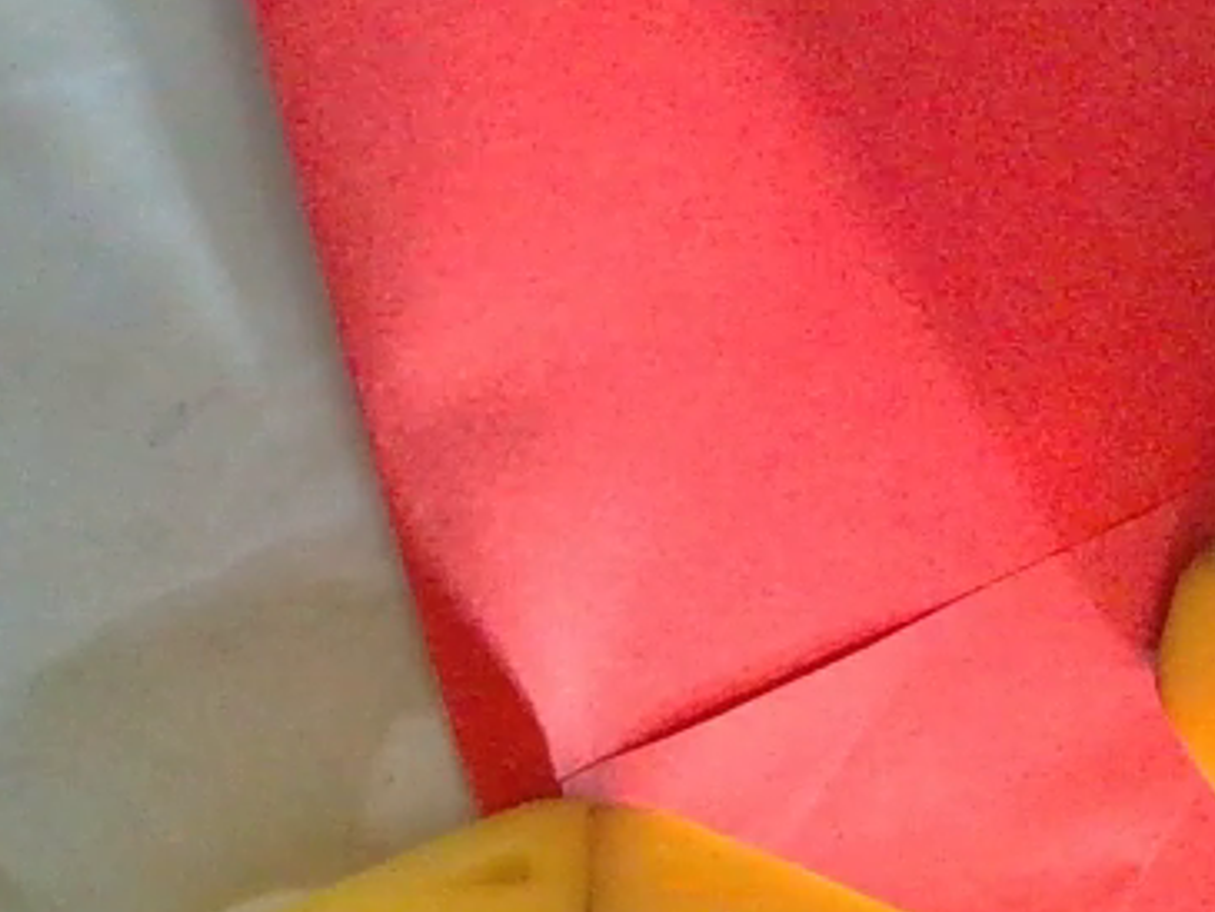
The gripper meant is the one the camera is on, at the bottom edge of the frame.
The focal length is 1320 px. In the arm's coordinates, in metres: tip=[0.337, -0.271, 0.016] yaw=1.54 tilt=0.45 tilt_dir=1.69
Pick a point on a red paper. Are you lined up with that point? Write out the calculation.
Red paper: pixel (910, 68)
Where the gripper would land: (586, 863)
Gap right in the picture ≈ 0.020 m
Gap up in the picture ≈ 0.056 m
Picture right, in the arm's axes = (cos(yaw), sin(yaw)) = (cos(1.54), sin(1.54)) = (0.031, 1.000)
Picture up, in the arm's axes = (-sin(yaw), cos(yaw)) = (-1.000, 0.031)
Move = gap right × picture right + gap up × picture up = 0.020 × (0.031, 1.000) + 0.056 × (-1.000, 0.031) = (-0.055, 0.022) m
Goal = tip + move = (0.337, -0.271) + (-0.055, 0.022) = (0.282, -0.249) m
Distance to move = √((-0.055)² + 0.022²) = 0.059 m
Lined up (within 0.02 m)? 0.059 ≥ 0.02, so no
